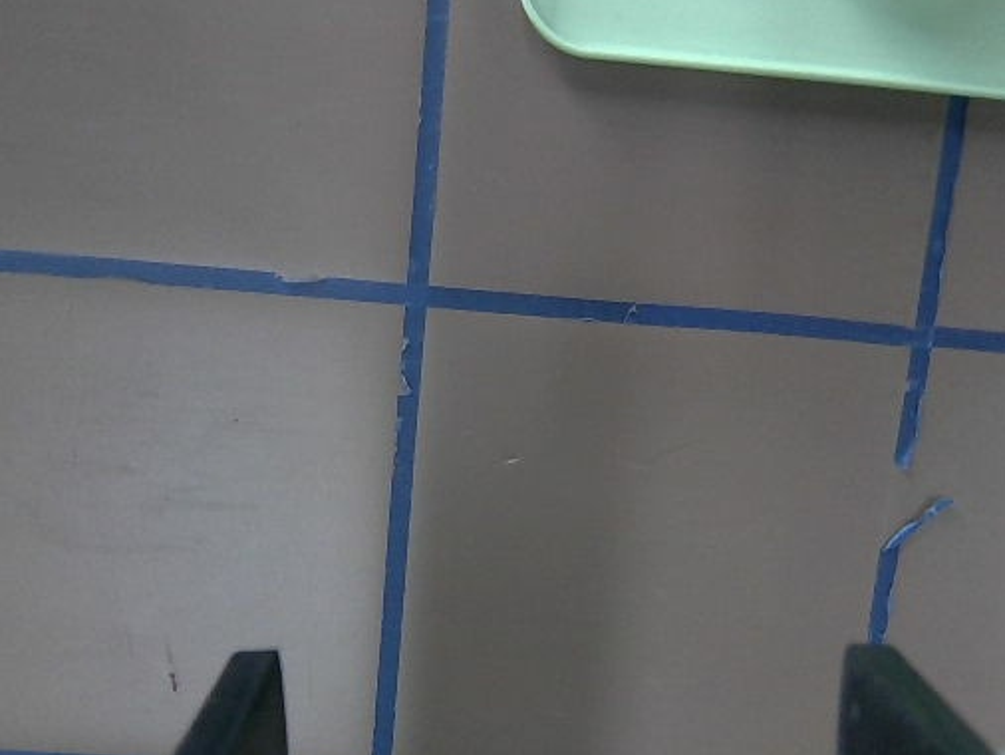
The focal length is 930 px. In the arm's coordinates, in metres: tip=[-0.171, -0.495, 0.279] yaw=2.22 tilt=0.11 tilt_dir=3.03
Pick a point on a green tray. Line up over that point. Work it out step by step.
Green tray: at (1000, 36)
Spot straight below the gripper: (486, 457)
Error right in the image: about 0.235 m
Error up in the image: about 0.187 m
Image right, in the arm's axes = (cos(yaw), sin(yaw)) = (cos(2.22), sin(2.22)) = (-0.605, 0.797)
Image up, in the arm's axes = (-sin(yaw), cos(yaw)) = (-0.797, -0.605)
Move = error right * image right + error up * image up = 0.235 * (-0.605, 0.797) + 0.187 * (-0.797, -0.605) = (-0.291, 0.074) m
New position = tip + move = (-0.171, -0.495) + (-0.291, 0.074) = (-0.462, -0.421) m
Length of the move = sqrt((-0.291)^2 + 0.074^2) = 0.300 m
Lined up before the move (within 0.02 m)? 0.300 >= 0.02, so no
